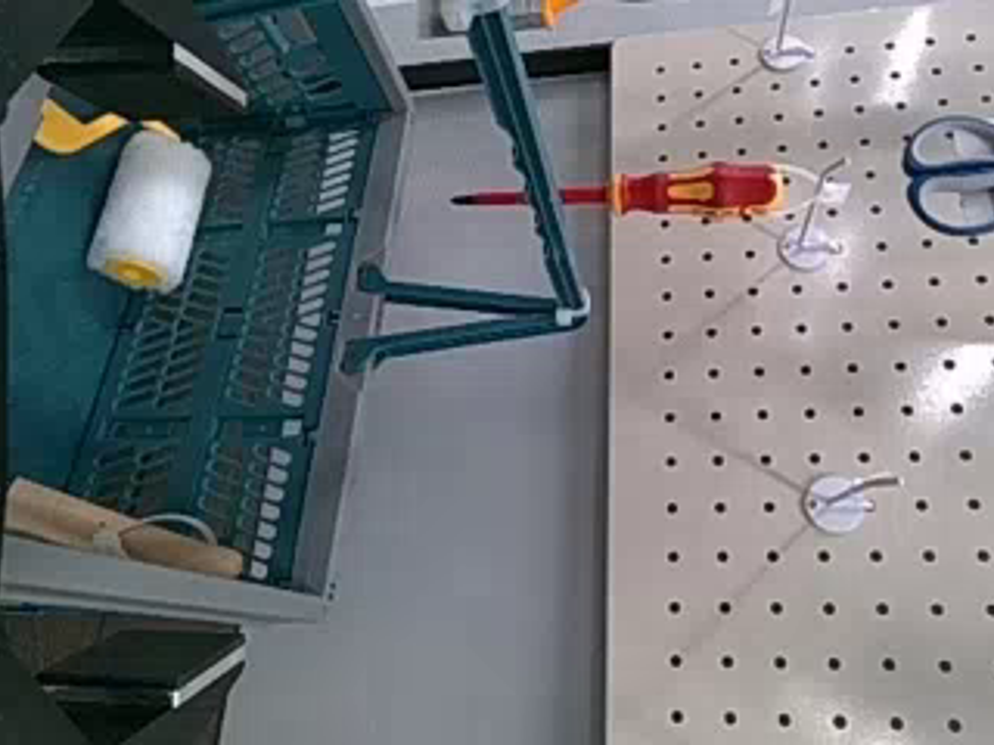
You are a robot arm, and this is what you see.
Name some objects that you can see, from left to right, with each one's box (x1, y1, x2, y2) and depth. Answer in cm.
wooden handle: [6, 478, 245, 577]; 25.5 cm
teal plastic crate: [6, 0, 391, 584]; 34.2 cm
white paint roller: [87, 130, 211, 292]; 34.9 cm
red screwdriver: [454, 161, 786, 217]; 38.8 cm
white pegboard hook: [758, 0, 817, 71]; 52.1 cm
white pegboard hook: [780, 158, 848, 273]; 45.8 cm
white pegboard hook: [801, 472, 904, 534]; 39.6 cm

